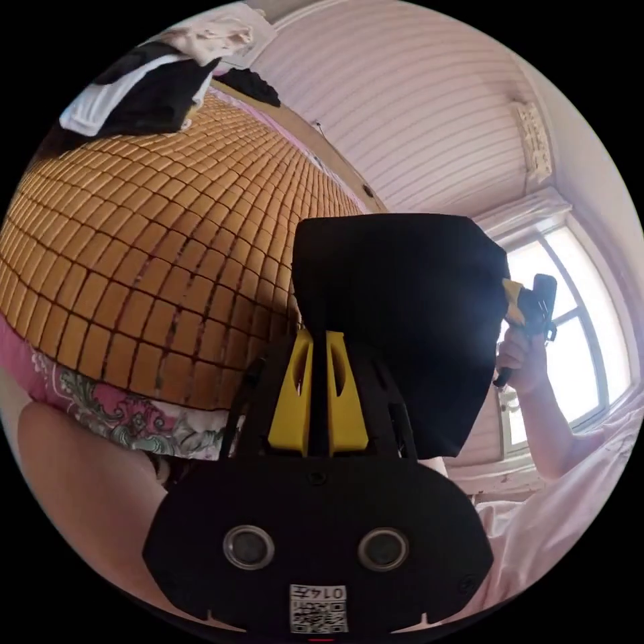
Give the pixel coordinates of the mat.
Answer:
(154, 255)

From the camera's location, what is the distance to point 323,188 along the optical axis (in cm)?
59.8

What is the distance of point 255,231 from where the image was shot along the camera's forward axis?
0.269 m

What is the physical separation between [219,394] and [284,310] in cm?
14.8

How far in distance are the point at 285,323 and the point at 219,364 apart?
114mm

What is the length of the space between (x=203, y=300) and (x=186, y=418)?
12.4 cm

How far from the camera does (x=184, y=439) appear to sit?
0.442 feet

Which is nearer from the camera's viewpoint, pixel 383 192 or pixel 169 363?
pixel 169 363

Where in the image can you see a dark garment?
[251, 84]

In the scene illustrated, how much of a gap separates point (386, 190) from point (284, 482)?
8.023 feet

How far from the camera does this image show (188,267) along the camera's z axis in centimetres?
17.5

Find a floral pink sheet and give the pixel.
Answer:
(114, 409)

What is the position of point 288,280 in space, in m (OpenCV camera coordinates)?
(-0.062, -0.078, 0.299)

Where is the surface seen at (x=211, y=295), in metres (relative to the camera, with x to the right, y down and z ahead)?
(-0.131, -0.037, 0.191)

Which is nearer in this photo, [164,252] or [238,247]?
[164,252]

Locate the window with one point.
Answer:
(570, 335)

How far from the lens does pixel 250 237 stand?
0.258 m

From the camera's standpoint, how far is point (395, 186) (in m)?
1.689

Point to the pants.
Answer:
(402,322)

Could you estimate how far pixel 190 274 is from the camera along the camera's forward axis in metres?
0.176

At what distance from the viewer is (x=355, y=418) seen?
0.225 feet

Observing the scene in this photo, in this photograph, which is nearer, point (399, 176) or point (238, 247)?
point (238, 247)
